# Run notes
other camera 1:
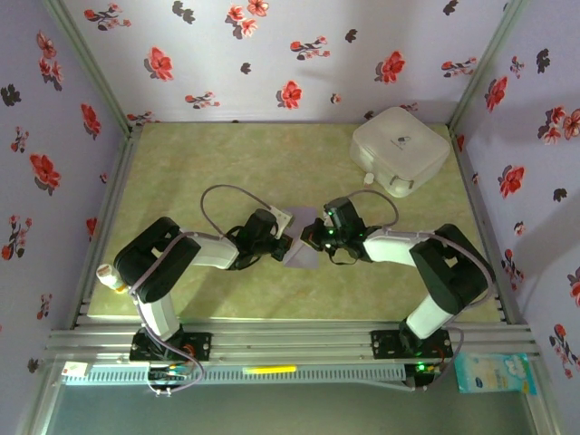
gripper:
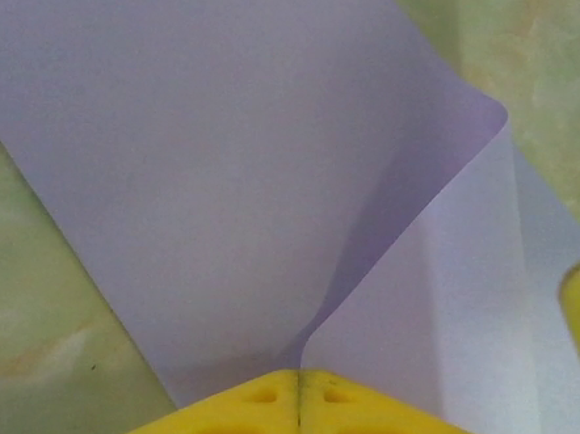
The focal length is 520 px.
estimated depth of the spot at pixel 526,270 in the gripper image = 11.6 centimetres
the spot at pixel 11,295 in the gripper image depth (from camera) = 9.3 centimetres
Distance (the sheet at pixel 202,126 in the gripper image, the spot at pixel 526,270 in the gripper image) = 7.9 centimetres
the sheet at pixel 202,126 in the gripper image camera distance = 11.1 centimetres
